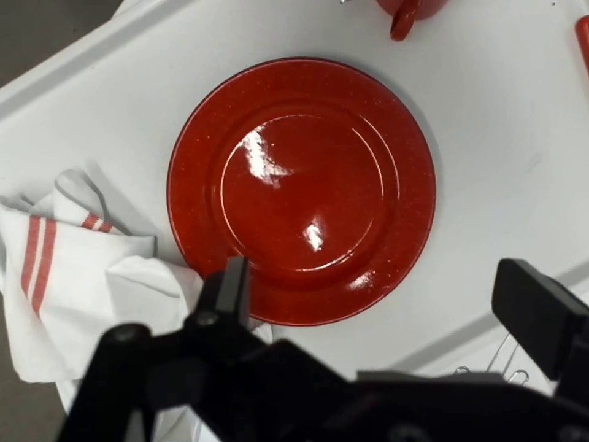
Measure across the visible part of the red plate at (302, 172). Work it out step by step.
Physical span ≈ 25.5 cm
Edges: (198, 107), (408, 271)
Span in pixels = √((408 − 198)² + (271 − 107)²) = 266 px
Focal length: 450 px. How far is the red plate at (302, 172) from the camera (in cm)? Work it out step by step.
Depth = focal length × physical span / span in pixels = 450 × 25.5 / 266 = 43.1 cm
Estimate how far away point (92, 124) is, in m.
0.450
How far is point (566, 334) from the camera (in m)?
0.121
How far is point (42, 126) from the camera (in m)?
0.451
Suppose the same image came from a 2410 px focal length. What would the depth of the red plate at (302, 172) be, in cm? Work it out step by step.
Depth = focal length × physical span / span in pixels = 2410 × 25.5 / 266 = 231.0 cm
